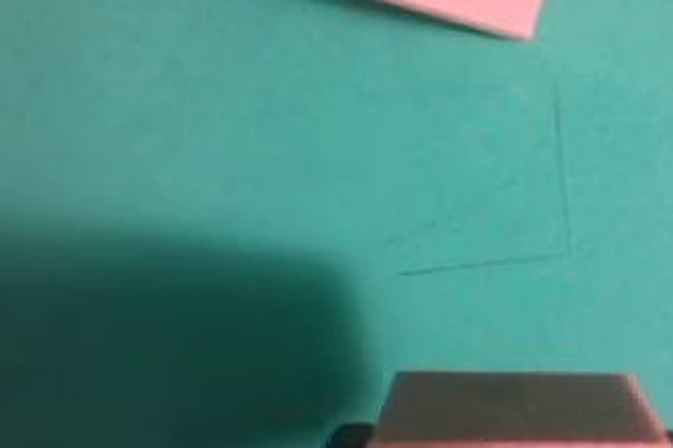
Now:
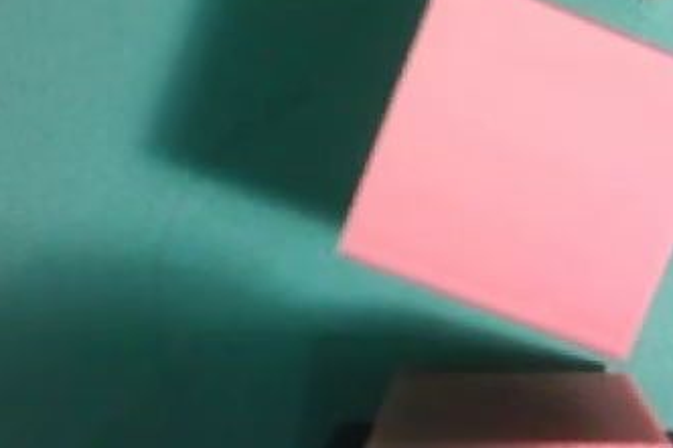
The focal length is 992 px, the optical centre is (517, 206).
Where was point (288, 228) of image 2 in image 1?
[287, 3]
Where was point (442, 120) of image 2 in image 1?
out of view
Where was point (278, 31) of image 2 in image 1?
out of view
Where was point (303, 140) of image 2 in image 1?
out of view
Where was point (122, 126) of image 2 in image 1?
out of view
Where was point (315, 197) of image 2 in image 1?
out of view
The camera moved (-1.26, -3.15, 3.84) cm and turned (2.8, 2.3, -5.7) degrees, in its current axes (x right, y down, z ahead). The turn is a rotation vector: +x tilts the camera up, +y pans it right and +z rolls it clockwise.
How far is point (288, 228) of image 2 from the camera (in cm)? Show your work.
Same point in image 1: (287, 3)
Lens distortion: small
Without the rotation = (287, 3) rotated by (-2.8, -2.3, 5.7) degrees = (266, 28)
Parallax in y = 28 - 228 = -200 px
Pixels from centre = 28 - 206 = -178 px
Depth = (focal length · move down - pixels from centre · move ahead) / parallax = (992 · (-3.15) - (-178) · 3.84) / (-200) = (-3124.8 - (-683.52)) / (-200) = -2441.28 / (-200) = 12.2 cm
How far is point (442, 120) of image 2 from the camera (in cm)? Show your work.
Same point in image 1: out of view, so can't triangulate
Estimated depth ≈ 9.3 cm
